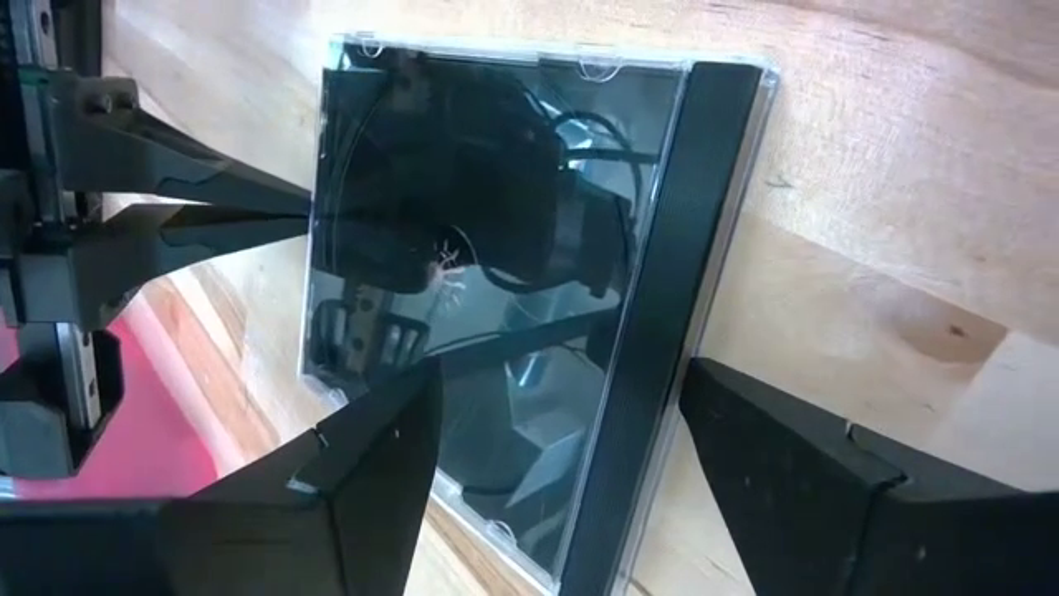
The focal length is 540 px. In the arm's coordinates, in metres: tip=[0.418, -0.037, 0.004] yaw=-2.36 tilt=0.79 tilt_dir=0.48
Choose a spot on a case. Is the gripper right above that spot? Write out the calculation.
Case: at (531, 173)
Going straight down, the gripper lands at: (603, 375)
Offset right in the image ≈ -0.021 m
Offset up in the image ≈ 0.043 m
Image right, in the arm's axes = (cos(yaw), sin(yaw)) = (cos(-2.36), sin(-2.36)) = (-0.710, -0.704)
Image up, in the arm's axes = (-sin(yaw), cos(yaw)) = (0.704, -0.710)
Move = offset right × image right + offset up × image up = -0.021 × (-0.710, -0.704) + 0.043 × (0.704, -0.710) = (0.045, -0.016) m
Target = tip + move = (0.418, -0.037) + (0.045, -0.016) = (0.463, -0.053) m
Length of the move = √(0.045² + (-0.016)²) = 0.048 m
Lined up (within 0.02 m)? 0.048 ≥ 0.02, so no
